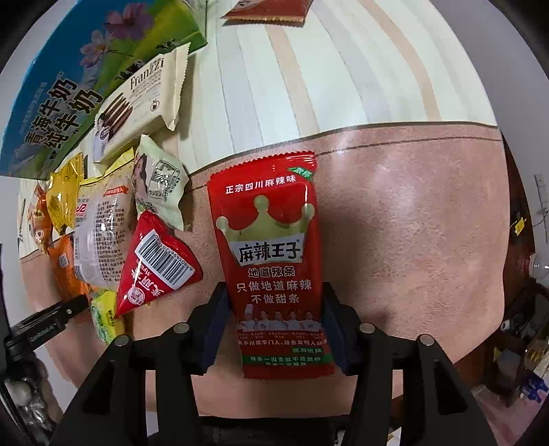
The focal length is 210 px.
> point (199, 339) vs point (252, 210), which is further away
Point (252, 210)
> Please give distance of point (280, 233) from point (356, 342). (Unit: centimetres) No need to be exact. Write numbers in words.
Six centimetres
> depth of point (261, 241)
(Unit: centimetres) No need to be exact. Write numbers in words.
Ten centimetres
